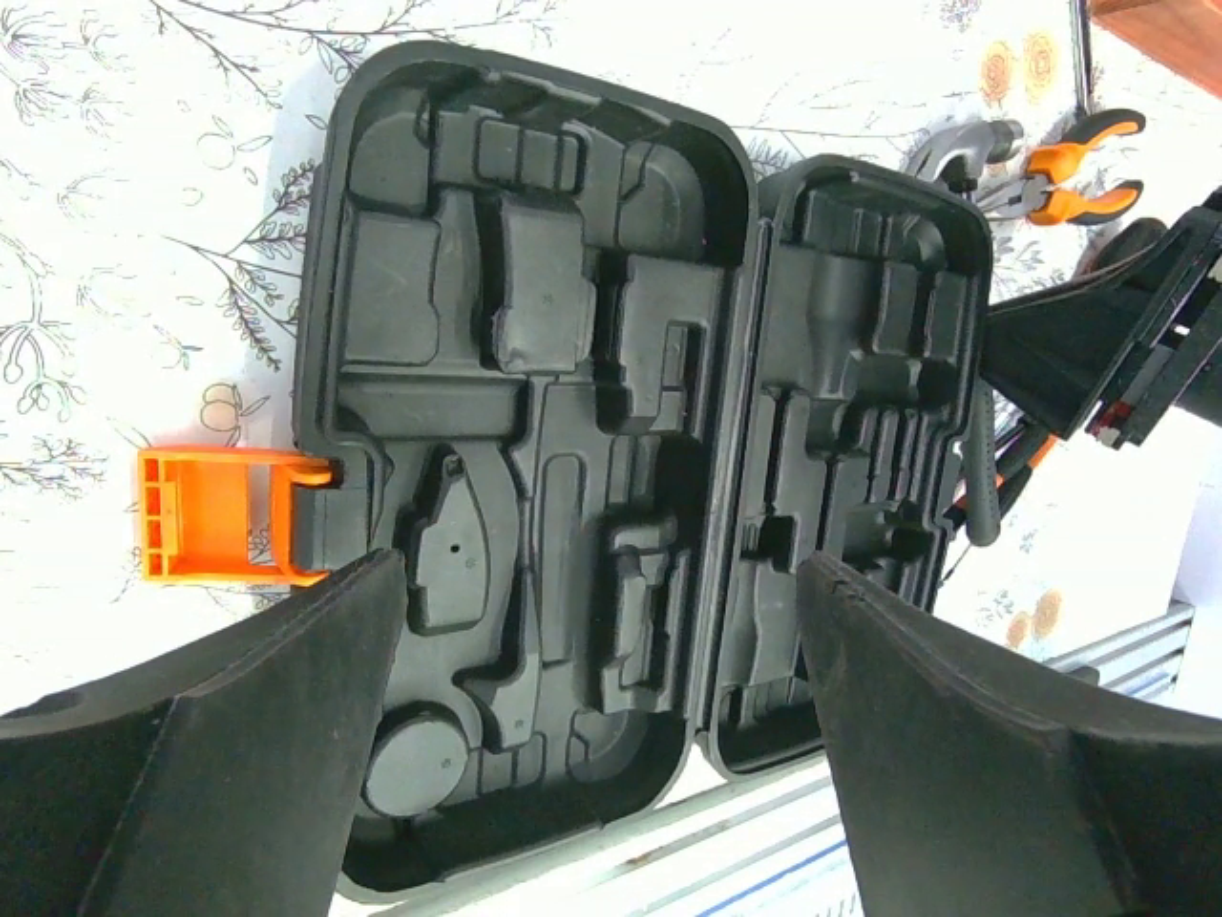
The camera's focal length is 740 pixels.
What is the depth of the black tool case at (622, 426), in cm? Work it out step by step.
True size ≈ 25.4 cm
Edge pixels: (560, 838), (671, 103)
Apparent size = √((671 − 560)² + (838 − 103)²) = 743 px
Distance = focal length × true size ÷ apparent size = 740 × 25.4 ÷ 743 = 25.3 cm
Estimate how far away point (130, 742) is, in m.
0.064
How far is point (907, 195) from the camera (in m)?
0.304
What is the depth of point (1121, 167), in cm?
45.0
